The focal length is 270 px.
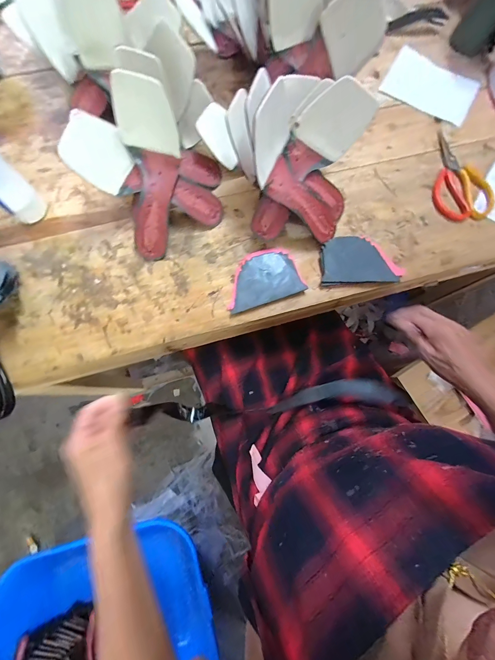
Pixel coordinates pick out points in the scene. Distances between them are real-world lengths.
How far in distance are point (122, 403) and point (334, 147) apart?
48.5 centimetres

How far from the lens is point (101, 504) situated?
28.6 cm

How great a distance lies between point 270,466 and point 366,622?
28.1 centimetres

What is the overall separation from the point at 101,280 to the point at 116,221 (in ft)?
0.370

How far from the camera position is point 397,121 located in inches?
21.88

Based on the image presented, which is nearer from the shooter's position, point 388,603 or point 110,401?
point 388,603

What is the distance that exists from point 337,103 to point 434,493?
19.11 inches

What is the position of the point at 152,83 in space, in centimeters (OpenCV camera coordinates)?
(-12.5, -32.5, 36.1)

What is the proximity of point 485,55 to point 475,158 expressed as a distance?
25.7 cm

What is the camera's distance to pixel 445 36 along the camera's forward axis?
63.5 centimetres

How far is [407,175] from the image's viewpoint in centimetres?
52.7

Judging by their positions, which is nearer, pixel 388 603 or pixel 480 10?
pixel 388 603

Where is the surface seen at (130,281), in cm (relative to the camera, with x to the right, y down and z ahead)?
(-19.8, -8.3, 46.4)

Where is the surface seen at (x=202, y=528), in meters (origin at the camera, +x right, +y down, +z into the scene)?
(-0.156, 0.682, 0.945)

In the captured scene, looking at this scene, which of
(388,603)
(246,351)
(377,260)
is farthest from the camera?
(246,351)

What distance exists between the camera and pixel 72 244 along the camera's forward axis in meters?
0.476

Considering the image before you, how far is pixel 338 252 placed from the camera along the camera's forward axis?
1.522 feet

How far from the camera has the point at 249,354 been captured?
544mm

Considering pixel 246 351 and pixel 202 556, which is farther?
pixel 202 556

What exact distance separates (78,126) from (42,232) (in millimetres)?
201

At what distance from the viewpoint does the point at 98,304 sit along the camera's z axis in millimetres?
453

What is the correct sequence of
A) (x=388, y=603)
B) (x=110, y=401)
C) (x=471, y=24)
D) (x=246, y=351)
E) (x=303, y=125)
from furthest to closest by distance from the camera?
(x=471, y=24), (x=246, y=351), (x=303, y=125), (x=110, y=401), (x=388, y=603)

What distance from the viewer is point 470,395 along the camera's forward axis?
373mm
